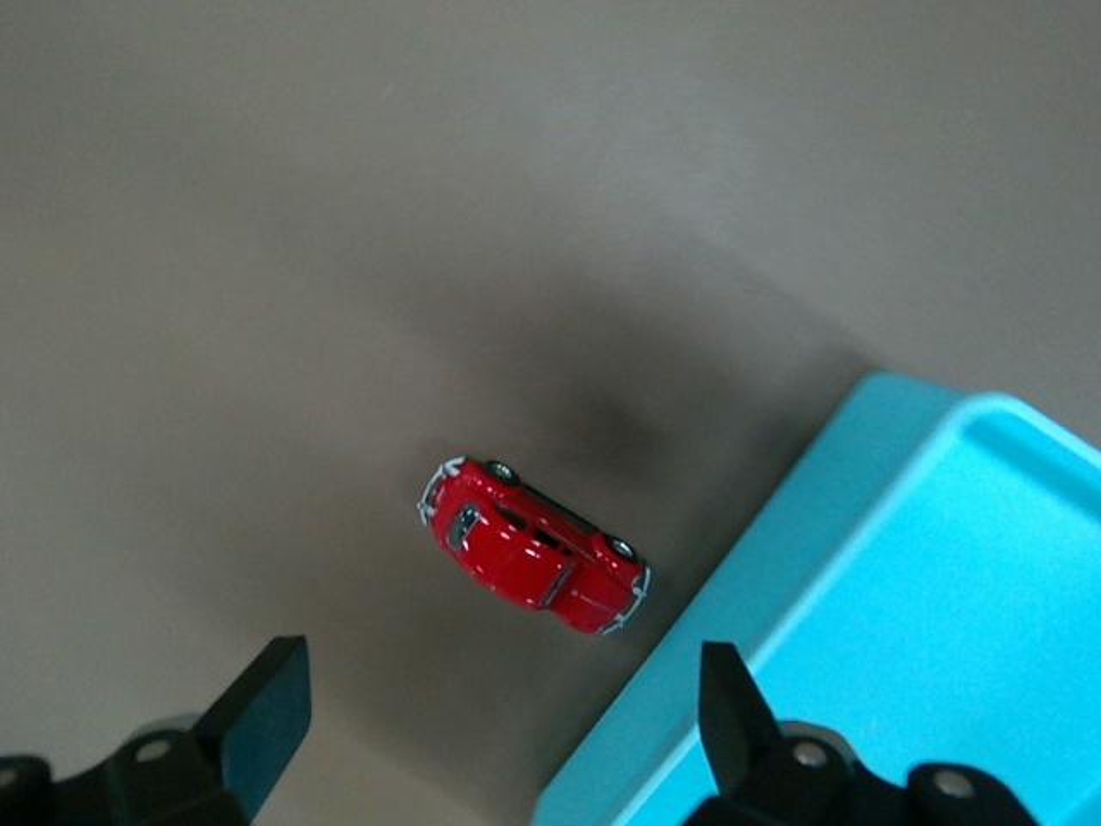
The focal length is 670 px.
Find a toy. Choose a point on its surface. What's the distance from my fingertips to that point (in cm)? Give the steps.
Where the fingertips would meet: pixel (510, 658), depth ≈ 16.4 cm
Toy: pixel (528, 549), depth ≈ 29.1 cm
Ahead = object depth - fingertip depth = 29.1 - 16.4 = 12.7 cm
Right of the fingertips ≈ 0.0 cm
Down from the fingertips ≈ -0.1 cm
Total distance = √(ahead² + right² + down²) = √(12.7² + 0.0² + (-0.1)²) = 12.7 cm
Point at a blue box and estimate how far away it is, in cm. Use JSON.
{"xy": [907, 597], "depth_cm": 31.5}
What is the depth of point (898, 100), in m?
0.264
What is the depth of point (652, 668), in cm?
31.9
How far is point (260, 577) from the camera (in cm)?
35.2
